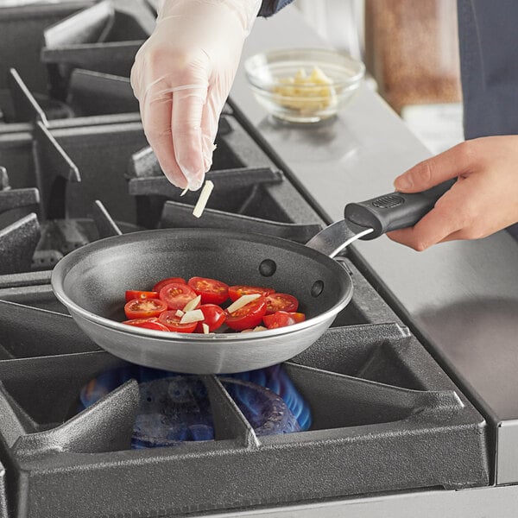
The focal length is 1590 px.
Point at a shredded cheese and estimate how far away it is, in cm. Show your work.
Position in the image: (203, 198)
Edge pixels: (196, 217), (210, 180)
Apparent size = sqrt((210 - 196)^2 + (217 - 180)^2) = 40 px
Actual size ≈ 2.7 cm
Depth = focal length * actual size / apparent size = 1590 * 2.7 / 40 = 107.3 cm
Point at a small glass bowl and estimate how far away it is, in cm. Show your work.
Position in the image: (304, 82)
Edge pixels: (249, 82), (361, 82)
Apparent size = 361 - 249 = 112 px
Actual size ≈ 10.4 cm
Depth = focal length * actual size / apparent size = 1590 * 10.4 / 112 = 147.6 cm
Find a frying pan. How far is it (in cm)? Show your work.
Position in the image: (230, 266)
Edge pixels: (72, 314), (448, 186)
Apparent size = sqrt((448 - 72)^2 + (314 - 186)^2) = 397 px
Actual size ≈ 27.2 cm
Depth = focal length * actual size / apparent size = 1590 * 27.2 / 397 = 108.9 cm
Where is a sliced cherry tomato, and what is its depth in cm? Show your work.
Position in the image: (248, 291)
Edge pixels: (229, 292), (274, 290)
Apparent size = sqrt((274 - 229)^2 + (292 - 290)^2) = 45 px
Actual size ≈ 3.1 cm
Depth = focal length * actual size / apparent size = 1590 * 3.1 / 45 = 109.5 cm
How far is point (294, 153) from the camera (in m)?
1.390
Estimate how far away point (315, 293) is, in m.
1.086
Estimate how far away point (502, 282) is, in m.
1.163
